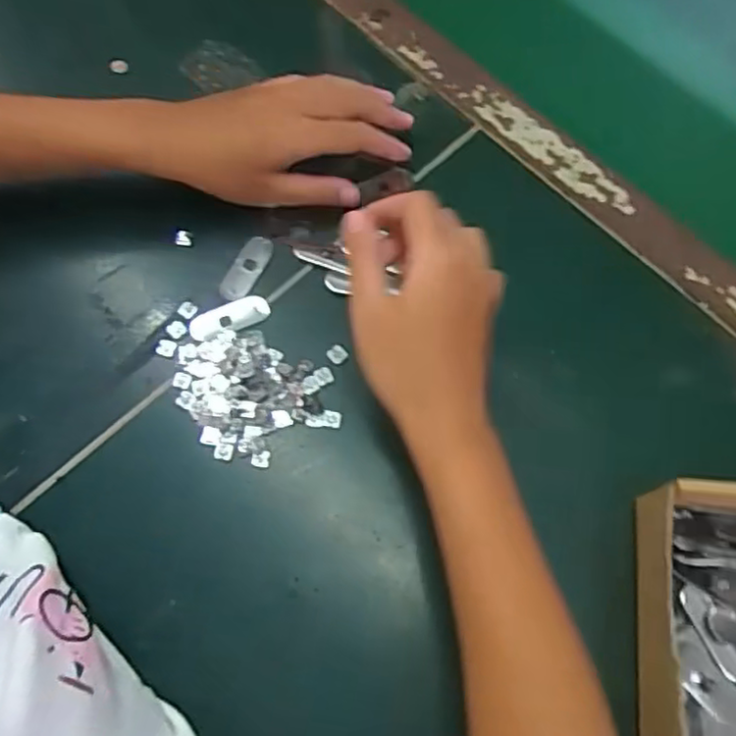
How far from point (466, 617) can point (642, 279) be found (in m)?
0.260

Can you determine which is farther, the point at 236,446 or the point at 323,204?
the point at 323,204

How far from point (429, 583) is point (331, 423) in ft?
0.356

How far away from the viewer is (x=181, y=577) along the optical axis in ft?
1.266

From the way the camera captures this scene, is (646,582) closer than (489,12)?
Yes

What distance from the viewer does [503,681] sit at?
29.8cm

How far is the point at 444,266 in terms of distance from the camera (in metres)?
0.351

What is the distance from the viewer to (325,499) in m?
0.402

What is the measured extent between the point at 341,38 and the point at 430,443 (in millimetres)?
356

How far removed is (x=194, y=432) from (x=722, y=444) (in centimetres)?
32.5

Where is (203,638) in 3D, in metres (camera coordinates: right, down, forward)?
(-0.090, 0.148, 0.372)

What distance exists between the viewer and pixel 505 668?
0.299 meters

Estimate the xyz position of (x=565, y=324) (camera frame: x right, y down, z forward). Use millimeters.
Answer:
(125, -28, 432)

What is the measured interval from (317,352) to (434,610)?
0.166m

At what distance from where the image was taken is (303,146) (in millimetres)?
421

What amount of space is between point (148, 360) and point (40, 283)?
9.1 cm

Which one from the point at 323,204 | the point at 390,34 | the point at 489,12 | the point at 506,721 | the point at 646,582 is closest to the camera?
the point at 506,721

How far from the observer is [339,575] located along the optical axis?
1.271ft

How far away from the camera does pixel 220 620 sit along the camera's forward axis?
1.238ft

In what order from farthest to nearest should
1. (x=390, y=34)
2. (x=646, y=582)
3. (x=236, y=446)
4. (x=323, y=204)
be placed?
(x=390, y=34), (x=323, y=204), (x=236, y=446), (x=646, y=582)

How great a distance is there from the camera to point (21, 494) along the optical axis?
39.4 cm

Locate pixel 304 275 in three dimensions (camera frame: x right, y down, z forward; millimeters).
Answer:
(-42, -61, 448)

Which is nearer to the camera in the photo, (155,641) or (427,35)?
(155,641)
